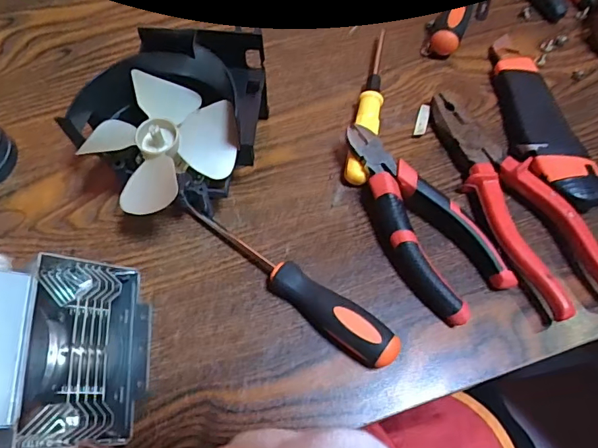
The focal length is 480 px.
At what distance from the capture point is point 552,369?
0.978 m

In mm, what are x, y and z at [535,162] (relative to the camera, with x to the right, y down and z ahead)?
(174, -46, 367)

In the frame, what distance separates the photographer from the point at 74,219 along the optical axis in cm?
36.1

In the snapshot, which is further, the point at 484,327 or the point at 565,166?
the point at 565,166

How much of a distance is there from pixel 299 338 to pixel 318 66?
244mm

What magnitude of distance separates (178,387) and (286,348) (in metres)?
0.076

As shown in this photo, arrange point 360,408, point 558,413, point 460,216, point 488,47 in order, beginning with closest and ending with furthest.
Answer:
point 360,408, point 460,216, point 488,47, point 558,413

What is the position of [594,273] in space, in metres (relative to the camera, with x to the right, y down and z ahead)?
(0.196, 0.033, 0.333)

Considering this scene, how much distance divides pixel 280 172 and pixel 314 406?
0.582 ft

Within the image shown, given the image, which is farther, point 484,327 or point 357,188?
point 357,188

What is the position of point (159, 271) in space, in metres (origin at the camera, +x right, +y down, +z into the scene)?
(-0.103, 0.035, 0.344)

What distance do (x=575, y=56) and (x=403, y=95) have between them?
159 millimetres

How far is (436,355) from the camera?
12.75 inches

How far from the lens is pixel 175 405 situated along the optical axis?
307mm

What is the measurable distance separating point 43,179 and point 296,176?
0.206 meters

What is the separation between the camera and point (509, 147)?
1.272ft

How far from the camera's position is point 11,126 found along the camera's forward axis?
391mm

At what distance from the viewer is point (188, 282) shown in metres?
0.342

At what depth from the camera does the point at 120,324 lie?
0.869 ft

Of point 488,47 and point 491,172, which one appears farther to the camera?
point 488,47

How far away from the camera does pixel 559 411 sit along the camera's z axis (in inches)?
39.35

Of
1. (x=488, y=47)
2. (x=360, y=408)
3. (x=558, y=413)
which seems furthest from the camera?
(x=558, y=413)

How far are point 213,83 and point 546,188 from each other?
249 millimetres
